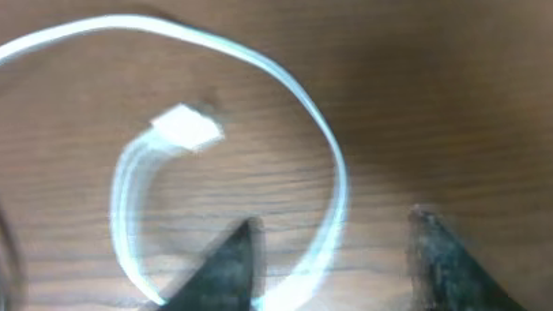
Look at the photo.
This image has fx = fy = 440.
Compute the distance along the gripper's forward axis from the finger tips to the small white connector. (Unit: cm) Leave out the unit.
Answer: 11.7
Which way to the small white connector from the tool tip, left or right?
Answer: left
